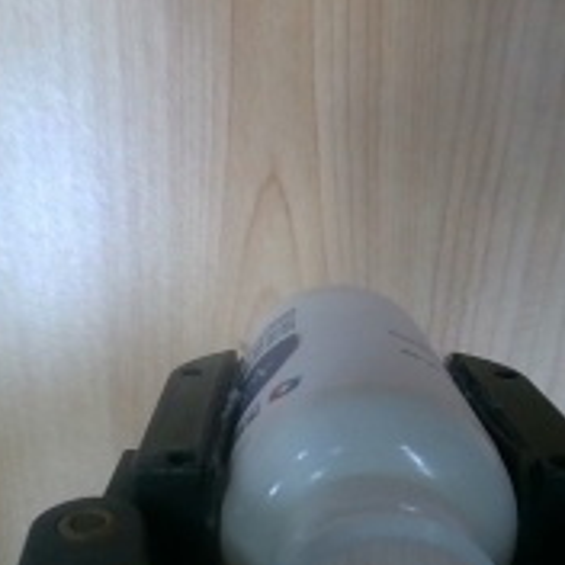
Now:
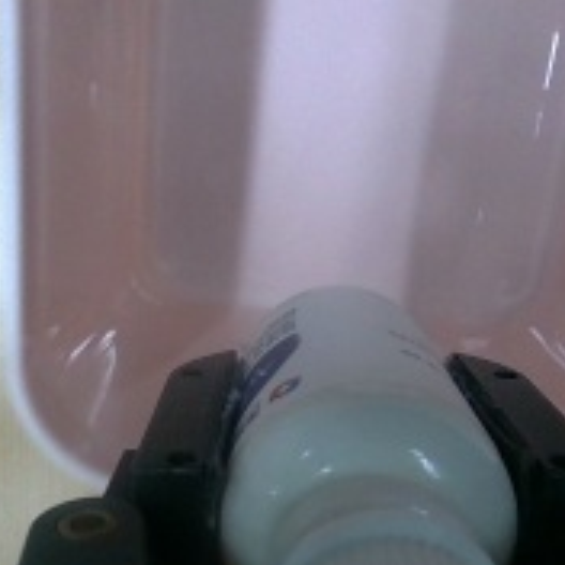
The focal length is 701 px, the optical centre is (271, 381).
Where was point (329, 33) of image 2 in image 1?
out of view
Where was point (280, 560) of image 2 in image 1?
on the gripper
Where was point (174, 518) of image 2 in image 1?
on the gripper
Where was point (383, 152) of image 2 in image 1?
out of view
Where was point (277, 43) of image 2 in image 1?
out of view
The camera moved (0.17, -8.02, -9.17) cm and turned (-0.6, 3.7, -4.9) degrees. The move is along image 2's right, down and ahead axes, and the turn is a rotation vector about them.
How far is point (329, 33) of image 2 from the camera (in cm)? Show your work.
Same point in image 1: out of view, so can't triangulate
Depth ≈ 22.3 cm
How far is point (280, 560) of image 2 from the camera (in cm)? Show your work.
Same point in image 1: it moves with the camera, so can't triangulate
Depth ≈ 7.0 cm
